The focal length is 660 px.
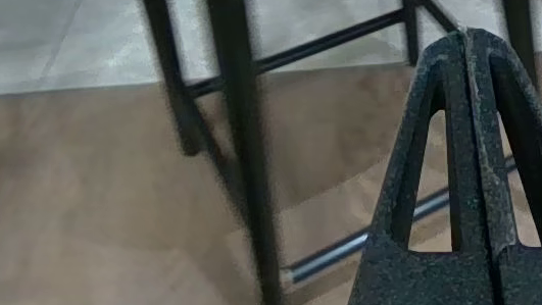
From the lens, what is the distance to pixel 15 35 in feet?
4.413

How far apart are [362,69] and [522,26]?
1.602 feet

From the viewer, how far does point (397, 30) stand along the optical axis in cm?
116.2

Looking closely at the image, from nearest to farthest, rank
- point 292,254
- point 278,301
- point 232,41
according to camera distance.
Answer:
point 232,41, point 278,301, point 292,254

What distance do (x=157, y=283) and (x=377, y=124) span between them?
15.02 inches

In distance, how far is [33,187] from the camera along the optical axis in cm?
107.8

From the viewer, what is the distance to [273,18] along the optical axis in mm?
1246

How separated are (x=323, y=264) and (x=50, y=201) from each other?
0.482 metres

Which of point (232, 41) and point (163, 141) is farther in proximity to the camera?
point (163, 141)

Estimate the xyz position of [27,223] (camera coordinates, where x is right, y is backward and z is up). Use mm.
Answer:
(-331, -1032, -95)

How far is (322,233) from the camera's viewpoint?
919mm

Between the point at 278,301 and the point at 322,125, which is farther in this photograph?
the point at 322,125

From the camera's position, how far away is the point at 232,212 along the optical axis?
3.189 feet

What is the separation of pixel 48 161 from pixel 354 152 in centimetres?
46.7

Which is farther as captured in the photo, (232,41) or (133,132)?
(133,132)

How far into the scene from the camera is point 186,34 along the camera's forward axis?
1262 millimetres

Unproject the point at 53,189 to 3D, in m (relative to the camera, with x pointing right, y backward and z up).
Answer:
(-0.309, -1.067, -0.049)

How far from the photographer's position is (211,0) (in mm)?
512

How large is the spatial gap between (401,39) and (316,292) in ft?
1.633

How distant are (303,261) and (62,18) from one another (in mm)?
838

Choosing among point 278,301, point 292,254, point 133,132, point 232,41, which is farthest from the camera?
point 133,132

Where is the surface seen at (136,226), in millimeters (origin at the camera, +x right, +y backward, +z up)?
(-179, -990, -100)

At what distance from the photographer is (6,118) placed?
118.7 centimetres
